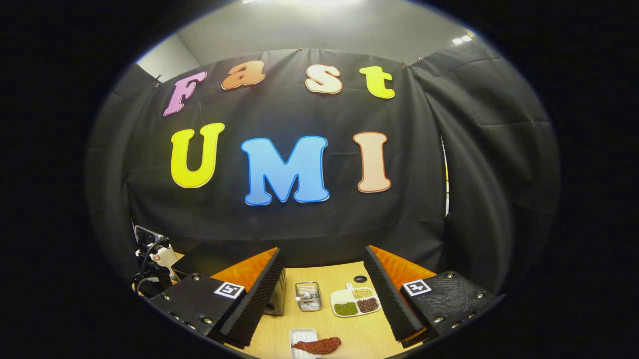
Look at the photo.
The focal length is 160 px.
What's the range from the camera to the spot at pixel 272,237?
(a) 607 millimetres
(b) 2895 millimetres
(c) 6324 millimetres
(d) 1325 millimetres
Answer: (a) 607 millimetres
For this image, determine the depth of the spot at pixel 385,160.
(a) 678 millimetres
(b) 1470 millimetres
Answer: (a) 678 millimetres
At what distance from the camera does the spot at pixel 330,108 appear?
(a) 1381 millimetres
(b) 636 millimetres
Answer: (b) 636 millimetres
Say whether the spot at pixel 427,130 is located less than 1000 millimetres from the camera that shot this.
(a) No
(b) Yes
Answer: (b) Yes
